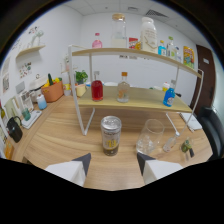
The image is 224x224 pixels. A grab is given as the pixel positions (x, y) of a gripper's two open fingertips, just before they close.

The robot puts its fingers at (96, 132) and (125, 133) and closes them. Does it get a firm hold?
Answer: Yes

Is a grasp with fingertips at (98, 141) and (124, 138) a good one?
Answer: No

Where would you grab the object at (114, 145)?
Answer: [[97, 129], [124, 130]]

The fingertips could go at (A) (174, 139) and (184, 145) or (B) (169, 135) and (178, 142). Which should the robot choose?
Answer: B

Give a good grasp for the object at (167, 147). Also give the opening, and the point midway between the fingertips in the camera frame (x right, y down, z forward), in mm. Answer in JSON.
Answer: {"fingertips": [[166, 136], [180, 142]], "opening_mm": 68, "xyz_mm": [232, 101, 255]}

